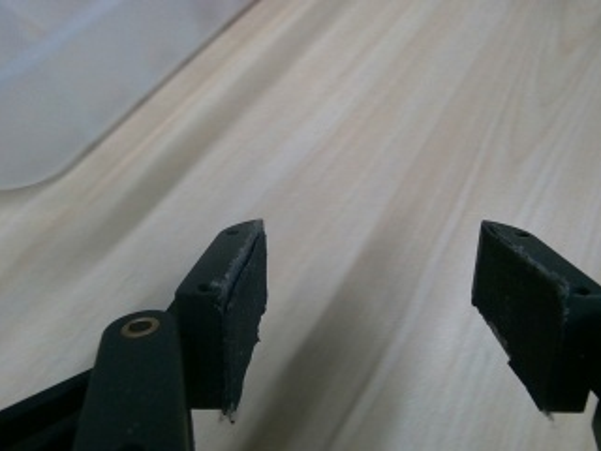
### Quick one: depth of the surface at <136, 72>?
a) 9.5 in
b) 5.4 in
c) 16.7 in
b

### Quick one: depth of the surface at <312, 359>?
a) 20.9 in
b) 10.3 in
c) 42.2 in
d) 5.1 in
d

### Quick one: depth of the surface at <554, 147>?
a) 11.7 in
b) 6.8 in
b

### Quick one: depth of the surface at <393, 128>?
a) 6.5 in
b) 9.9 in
a

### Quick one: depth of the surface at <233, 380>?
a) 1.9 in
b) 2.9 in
b

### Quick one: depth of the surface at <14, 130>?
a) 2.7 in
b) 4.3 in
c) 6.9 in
b

